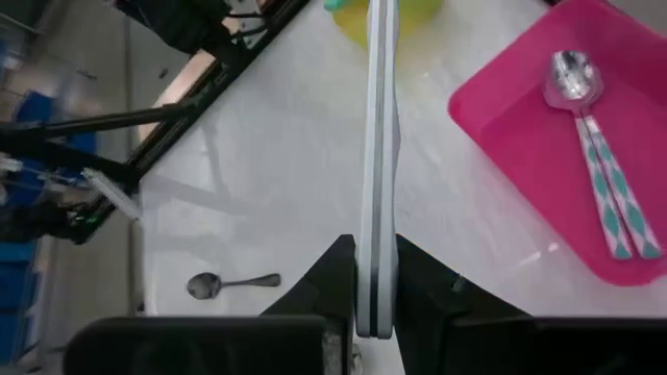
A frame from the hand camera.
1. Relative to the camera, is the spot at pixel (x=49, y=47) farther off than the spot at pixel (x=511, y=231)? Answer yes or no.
Yes.
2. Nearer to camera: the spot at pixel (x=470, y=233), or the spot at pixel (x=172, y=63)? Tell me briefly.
It looks like the spot at pixel (x=470, y=233) is nearer.
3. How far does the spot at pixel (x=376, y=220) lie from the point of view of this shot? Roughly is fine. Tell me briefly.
Close to 8cm.
